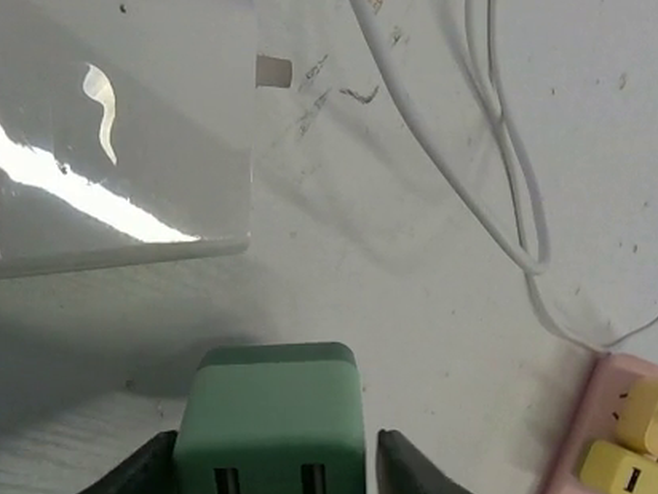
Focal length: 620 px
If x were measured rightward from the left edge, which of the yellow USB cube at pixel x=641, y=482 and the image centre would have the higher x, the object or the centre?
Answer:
the object
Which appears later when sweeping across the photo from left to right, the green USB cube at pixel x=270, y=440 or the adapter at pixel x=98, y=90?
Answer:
the green USB cube
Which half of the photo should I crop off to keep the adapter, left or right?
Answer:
right
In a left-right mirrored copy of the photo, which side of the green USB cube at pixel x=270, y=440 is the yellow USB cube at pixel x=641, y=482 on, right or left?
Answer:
left
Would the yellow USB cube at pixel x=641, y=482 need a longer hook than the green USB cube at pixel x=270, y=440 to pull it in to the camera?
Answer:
yes
